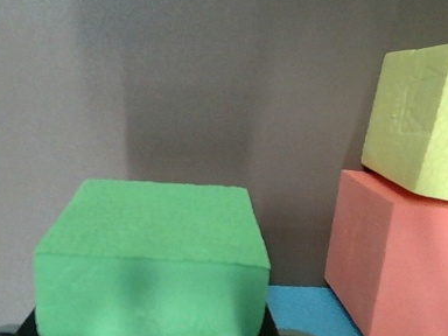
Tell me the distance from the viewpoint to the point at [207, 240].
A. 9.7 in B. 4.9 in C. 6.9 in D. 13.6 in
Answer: B.
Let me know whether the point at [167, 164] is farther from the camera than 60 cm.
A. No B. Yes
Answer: A.
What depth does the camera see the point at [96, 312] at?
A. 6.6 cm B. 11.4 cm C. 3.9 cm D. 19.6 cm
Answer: B.
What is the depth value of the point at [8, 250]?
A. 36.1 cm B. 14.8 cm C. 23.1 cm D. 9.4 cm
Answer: C.
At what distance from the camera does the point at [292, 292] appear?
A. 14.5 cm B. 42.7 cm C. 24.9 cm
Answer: C.
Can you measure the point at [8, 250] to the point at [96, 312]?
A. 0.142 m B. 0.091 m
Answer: A.
